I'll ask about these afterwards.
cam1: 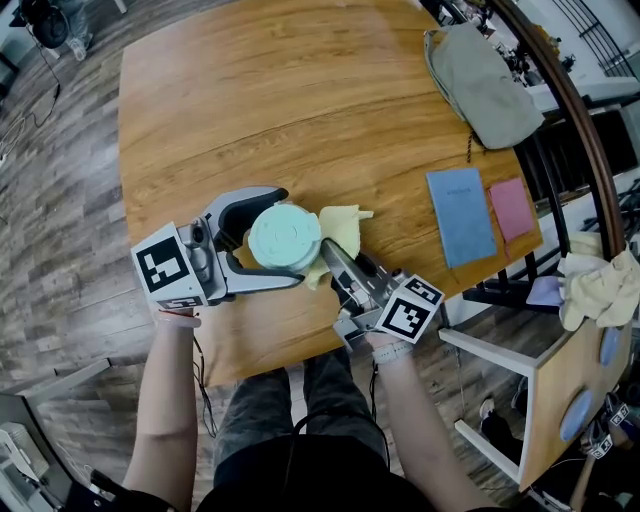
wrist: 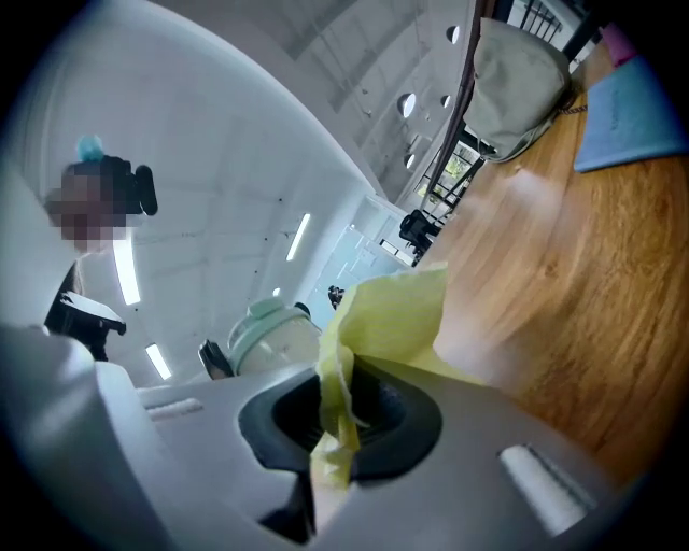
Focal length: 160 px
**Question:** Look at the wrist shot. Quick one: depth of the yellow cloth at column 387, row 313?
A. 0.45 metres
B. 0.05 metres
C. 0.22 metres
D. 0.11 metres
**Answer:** D

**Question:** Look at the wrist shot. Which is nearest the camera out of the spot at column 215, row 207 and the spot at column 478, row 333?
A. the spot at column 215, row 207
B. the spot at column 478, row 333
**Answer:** B

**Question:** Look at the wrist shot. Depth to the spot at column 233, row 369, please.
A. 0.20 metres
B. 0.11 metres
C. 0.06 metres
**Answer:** B

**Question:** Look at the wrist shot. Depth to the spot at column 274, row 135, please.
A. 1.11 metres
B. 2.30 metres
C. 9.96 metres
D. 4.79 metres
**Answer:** B

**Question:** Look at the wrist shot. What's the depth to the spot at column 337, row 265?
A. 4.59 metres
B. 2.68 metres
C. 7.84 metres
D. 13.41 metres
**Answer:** A

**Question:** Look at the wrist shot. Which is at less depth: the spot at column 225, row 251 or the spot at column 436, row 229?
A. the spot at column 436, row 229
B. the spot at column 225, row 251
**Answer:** A

